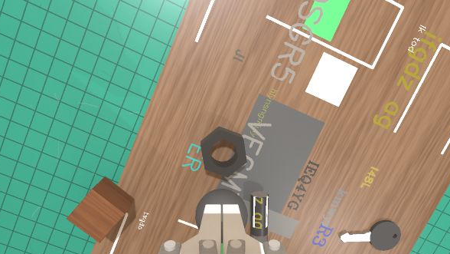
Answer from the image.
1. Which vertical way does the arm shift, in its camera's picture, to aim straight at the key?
down
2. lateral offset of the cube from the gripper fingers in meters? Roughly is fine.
left: 0.08
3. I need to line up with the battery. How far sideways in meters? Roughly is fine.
right: 0.03
